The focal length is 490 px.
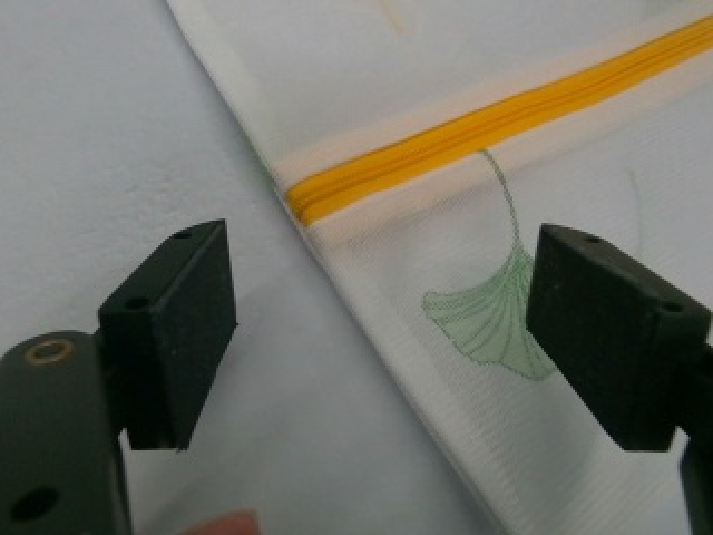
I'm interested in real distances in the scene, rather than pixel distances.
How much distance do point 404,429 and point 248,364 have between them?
0.046 meters

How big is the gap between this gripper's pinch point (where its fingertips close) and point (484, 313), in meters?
0.047

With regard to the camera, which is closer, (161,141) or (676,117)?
(161,141)

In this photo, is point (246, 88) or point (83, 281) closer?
point (83, 281)

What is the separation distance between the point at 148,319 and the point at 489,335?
0.101 metres

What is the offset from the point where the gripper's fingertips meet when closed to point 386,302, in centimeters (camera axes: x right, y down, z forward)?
(0.0, 0.8, 3.0)

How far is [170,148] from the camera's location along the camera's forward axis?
5.54 inches

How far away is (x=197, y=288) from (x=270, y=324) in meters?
0.051

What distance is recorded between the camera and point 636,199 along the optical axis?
0.558ft

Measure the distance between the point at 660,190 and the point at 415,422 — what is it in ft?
0.401

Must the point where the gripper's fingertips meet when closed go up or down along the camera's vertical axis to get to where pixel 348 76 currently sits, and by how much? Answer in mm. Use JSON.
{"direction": "up", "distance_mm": 67}

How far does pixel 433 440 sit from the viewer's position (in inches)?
5.18

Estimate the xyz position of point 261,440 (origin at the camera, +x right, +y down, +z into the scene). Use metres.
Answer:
(-0.025, 0.045, 0.125)

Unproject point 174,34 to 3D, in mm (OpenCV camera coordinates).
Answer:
(-58, -74, 153)

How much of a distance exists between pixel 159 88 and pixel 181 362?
10.2 cm

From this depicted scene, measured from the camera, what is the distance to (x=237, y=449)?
0.123 metres

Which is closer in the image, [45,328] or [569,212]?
[45,328]

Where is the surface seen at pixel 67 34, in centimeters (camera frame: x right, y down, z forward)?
(-8.9, -7.2, 14.7)

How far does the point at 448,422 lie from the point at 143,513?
0.080 metres

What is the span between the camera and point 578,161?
0.171 meters

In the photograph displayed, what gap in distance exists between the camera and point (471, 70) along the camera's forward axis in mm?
176

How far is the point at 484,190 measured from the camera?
0.523 ft

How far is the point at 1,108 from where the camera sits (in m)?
0.138

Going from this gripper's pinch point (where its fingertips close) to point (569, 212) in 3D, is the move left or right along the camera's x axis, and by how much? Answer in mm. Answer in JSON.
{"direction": "right", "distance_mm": 64}

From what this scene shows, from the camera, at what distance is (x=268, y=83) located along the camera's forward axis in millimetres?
158
